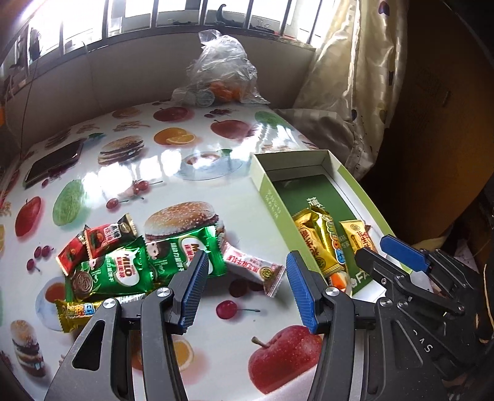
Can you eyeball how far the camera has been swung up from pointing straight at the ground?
~41 degrees.
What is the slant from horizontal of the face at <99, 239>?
~5 degrees.
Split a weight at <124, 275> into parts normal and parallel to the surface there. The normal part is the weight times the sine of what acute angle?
~88 degrees.
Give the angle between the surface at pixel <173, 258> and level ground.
~5 degrees.
